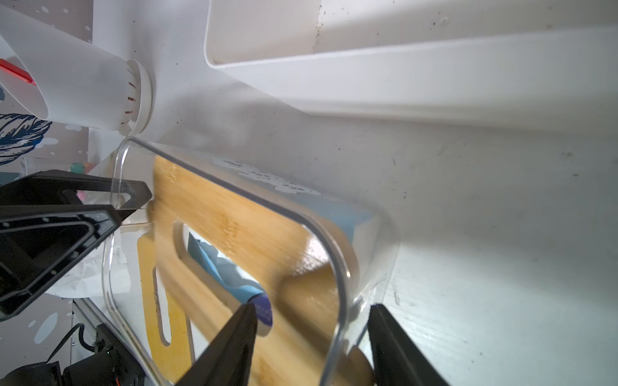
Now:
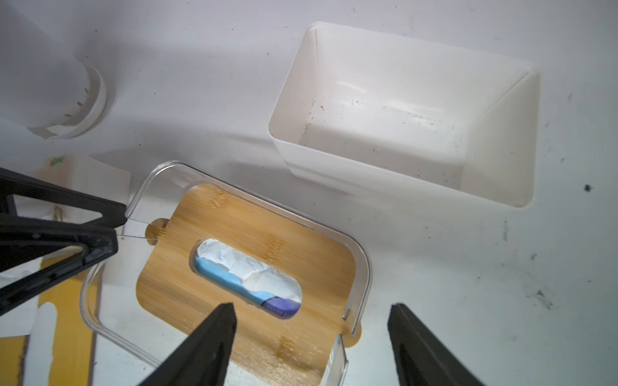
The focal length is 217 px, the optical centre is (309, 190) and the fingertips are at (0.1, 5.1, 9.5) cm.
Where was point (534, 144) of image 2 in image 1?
out of view
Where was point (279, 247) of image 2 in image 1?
[234, 233]
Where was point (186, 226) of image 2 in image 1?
[162, 207]
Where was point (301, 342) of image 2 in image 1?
[282, 373]
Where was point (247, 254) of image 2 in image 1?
[209, 242]
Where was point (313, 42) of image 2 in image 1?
out of view
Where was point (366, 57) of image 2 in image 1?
out of view
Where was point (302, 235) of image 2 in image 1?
[254, 213]
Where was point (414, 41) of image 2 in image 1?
out of view
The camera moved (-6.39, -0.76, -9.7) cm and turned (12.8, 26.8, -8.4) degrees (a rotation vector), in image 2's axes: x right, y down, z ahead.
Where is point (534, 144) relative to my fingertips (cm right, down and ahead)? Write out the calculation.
Match in image 1: out of view, so can't triangulate
Estimated depth: about 16.6 cm
Right of the camera: about 17.2 cm
Down from the camera: about -3.3 cm
From the fingertips = (right, down, depth) - fingertips = (17.2, -3.3, 16.6) - (0.1, 5.1, 9.5) = (17.1, -8.4, 7.1) cm
Is that point where the fingertips would close? no
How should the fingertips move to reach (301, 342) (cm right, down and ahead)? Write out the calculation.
Match in image 1: (282, 373)
Lens distortion: small
Corrected for the turn = (282, 373) rotated by (-12.8, -26.8, 8.4) degrees = (78, 536)
Shift in x = 78 - 301 = -223 px
Pixels from centre = 78 - 309 = -231 px
Depth = (focal length * move right - pixels from centre * move ahead) / shift = (217 * (-6.39) - (-231) * (-9.7)) / (-223) = (-1386.63 - 2240.7) / (-223) = -3627.33 / (-223) = 16.3 cm
Right of the camera: about -0.7 cm
Down from the camera: about 10.6 cm
From the fingertips = (right, down, depth) - fingertips = (-0.7, 10.6, 16.3) - (0.1, 5.1, 9.5) = (-0.8, 5.5, 6.8) cm
Is that point where the fingertips would close? no
